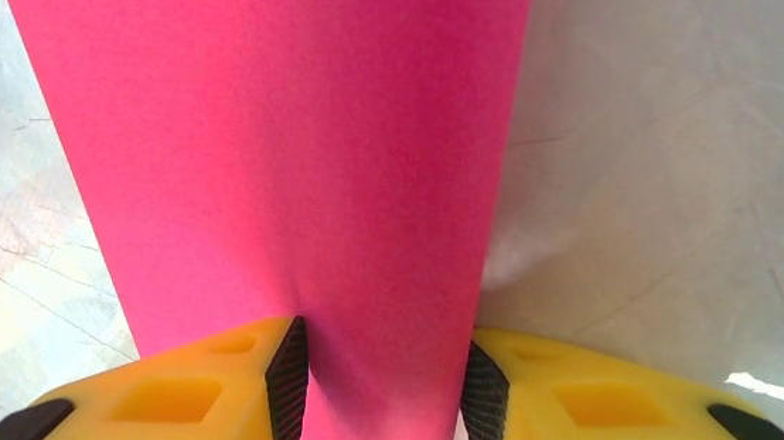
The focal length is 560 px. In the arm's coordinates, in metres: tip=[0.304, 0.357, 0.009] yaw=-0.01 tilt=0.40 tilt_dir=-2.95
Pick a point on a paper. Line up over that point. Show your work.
Paper: pixel (290, 51)
Going straight down, the gripper lands at: (391, 347)
Gap right in the image ≈ -0.012 m
Gap up in the image ≈ 0.052 m
Image right, in the arm's axes = (cos(yaw), sin(yaw)) = (cos(-0.01), sin(-0.01)) = (1.000, -0.010)
Image up, in the arm's axes = (-sin(yaw), cos(yaw)) = (0.010, 1.000)
Move = gap right × image right + gap up × image up = -0.012 × (1.000, -0.010) + 0.052 × (0.010, 1.000) = (-0.011, 0.052) m
Target = tip + move = (0.304, 0.357) + (-0.011, 0.052) = (0.293, 0.409) m
Distance to move = √((-0.011)² + 0.052²) = 0.053 m
Lined up already (within 0.02 m)? 0.053 ≥ 0.02, so no
